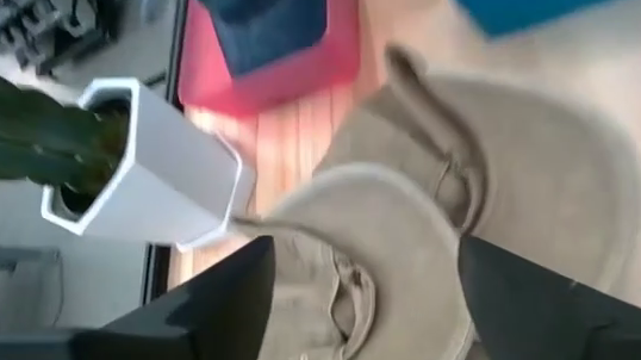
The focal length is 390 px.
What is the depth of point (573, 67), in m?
0.270
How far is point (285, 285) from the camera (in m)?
0.301
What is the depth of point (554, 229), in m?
0.222
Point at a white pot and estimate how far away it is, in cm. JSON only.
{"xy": [168, 200], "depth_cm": 32.3}
